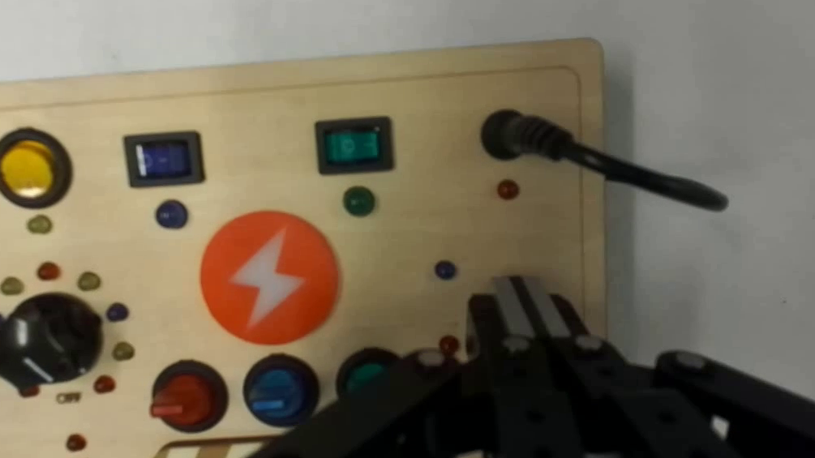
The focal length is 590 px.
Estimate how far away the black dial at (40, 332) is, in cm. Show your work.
True size ≈ 2.7 cm
Edge pixels: (28, 300), (59, 383)
Apparent size = √((59 − 28)² + (383 − 300)²) = 89 px
Distance = focal length × true size / apparent size = 590 × 2.7 / 89 = 17.9 cm
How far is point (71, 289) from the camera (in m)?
0.186
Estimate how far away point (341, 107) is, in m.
0.169
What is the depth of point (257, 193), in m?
0.177
